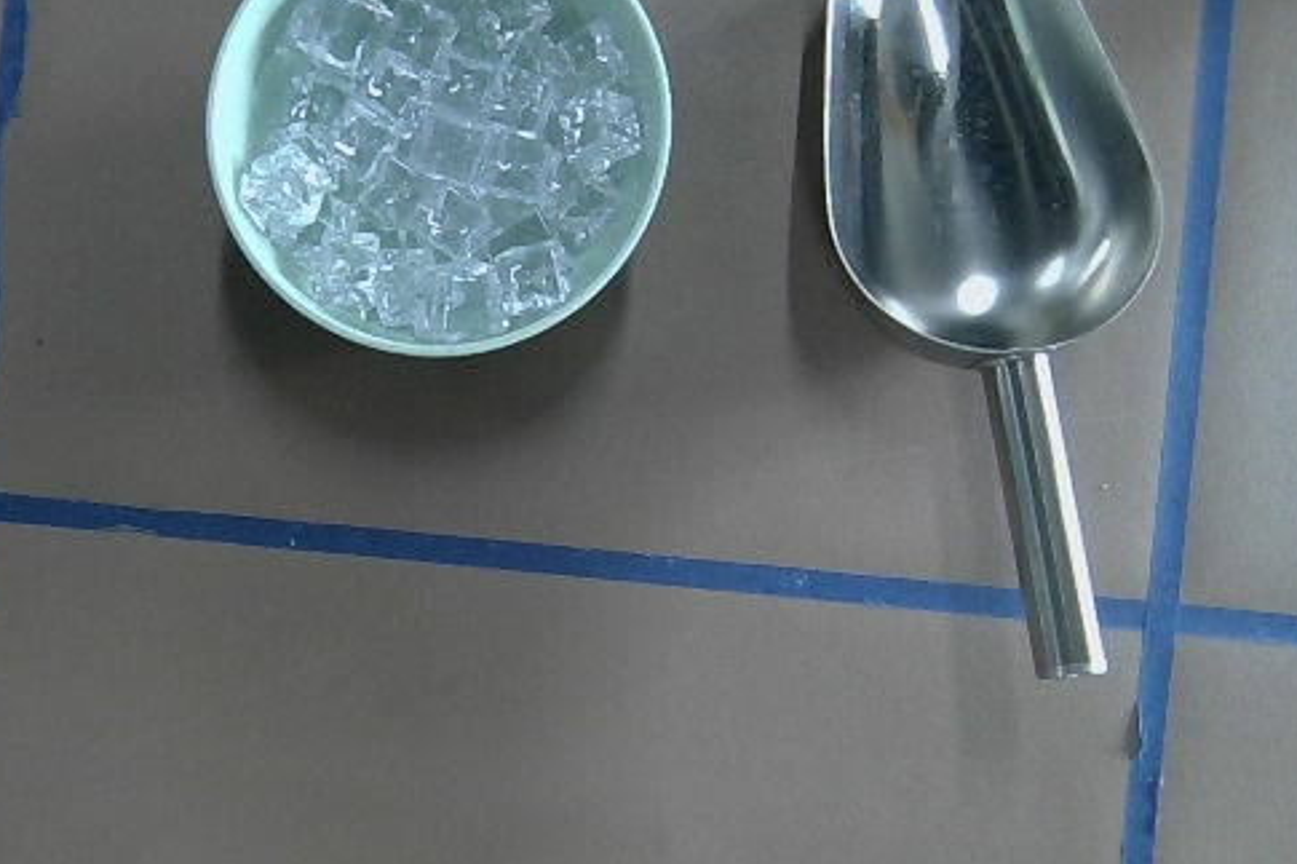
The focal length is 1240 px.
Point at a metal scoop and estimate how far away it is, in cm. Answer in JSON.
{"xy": [993, 196], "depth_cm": 38.8}
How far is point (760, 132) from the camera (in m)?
0.413
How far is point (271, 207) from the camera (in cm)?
37.4
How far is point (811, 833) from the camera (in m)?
0.410
